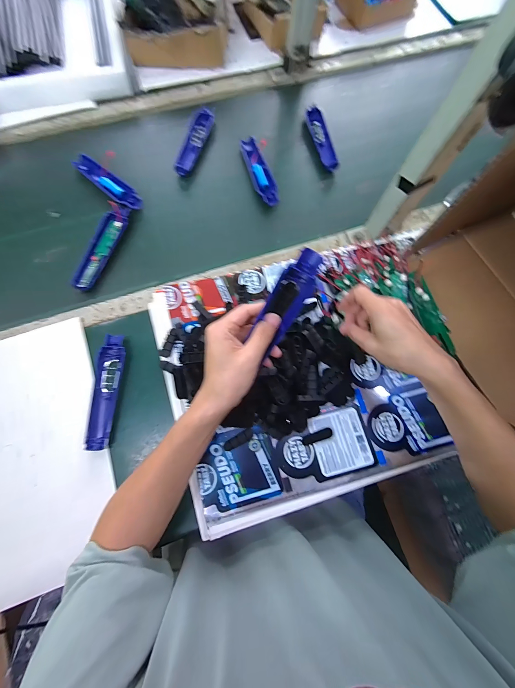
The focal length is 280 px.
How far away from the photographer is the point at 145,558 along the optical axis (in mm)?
319

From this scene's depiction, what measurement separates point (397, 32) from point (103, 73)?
73.2cm

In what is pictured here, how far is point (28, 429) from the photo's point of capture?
423 mm

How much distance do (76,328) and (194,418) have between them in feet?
0.978

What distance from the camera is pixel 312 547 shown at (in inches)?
14.49

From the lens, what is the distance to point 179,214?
0.558 metres

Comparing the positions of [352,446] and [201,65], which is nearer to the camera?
[352,446]

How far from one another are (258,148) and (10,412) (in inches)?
25.62

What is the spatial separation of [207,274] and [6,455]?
0.411 m

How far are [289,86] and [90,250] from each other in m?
0.599

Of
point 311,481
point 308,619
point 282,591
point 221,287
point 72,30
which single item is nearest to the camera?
point 308,619

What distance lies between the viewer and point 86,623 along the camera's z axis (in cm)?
24.5

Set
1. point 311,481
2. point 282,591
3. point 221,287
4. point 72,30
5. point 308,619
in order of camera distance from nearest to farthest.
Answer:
1. point 308,619
2. point 282,591
3. point 311,481
4. point 221,287
5. point 72,30

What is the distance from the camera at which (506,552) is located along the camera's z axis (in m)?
0.291

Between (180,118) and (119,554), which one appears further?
(180,118)

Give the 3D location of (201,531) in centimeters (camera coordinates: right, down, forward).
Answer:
(-7.7, 25.9, 38.9)

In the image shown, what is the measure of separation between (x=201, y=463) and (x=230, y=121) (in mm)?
693

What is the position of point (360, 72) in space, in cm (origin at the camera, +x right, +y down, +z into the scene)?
(25.1, -65.8, 68.3)

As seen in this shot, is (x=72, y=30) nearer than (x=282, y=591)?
No

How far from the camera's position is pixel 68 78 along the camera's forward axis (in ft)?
1.882

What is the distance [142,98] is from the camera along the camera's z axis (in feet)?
2.009

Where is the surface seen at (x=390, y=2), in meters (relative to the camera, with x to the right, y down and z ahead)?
(0.311, -0.796, 0.655)

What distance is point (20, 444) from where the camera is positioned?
0.417 meters
